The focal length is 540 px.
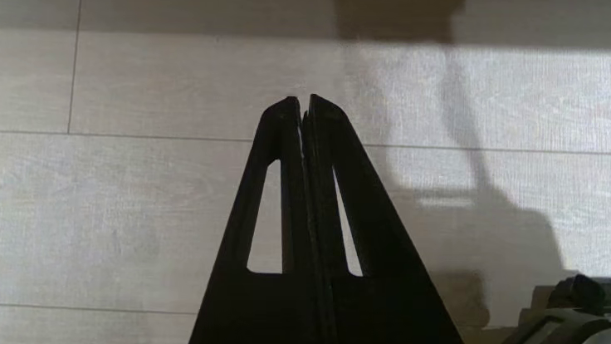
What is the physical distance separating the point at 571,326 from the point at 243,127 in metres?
0.376

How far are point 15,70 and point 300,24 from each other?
34.9cm

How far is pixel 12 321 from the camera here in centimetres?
59.7

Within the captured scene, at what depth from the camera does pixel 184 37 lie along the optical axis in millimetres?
630

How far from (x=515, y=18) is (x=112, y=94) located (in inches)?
19.16

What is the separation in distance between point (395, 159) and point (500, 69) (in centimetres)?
16.4

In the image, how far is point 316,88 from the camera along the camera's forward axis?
0.631 m

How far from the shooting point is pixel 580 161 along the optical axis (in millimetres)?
650

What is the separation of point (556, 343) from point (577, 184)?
0.304m

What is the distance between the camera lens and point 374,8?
646mm

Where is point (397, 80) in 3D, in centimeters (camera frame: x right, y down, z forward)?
(10.6, -10.9, 64.3)

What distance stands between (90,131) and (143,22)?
0.476ft

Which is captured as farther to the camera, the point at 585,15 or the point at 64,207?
the point at 585,15

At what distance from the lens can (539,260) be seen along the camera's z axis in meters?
0.639

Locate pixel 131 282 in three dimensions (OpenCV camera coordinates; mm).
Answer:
(-198, 124, 607)

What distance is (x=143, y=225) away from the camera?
612 millimetres

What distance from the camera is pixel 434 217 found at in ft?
2.084

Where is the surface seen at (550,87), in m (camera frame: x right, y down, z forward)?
(0.284, -0.100, 0.653)

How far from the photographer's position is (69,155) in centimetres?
61.3
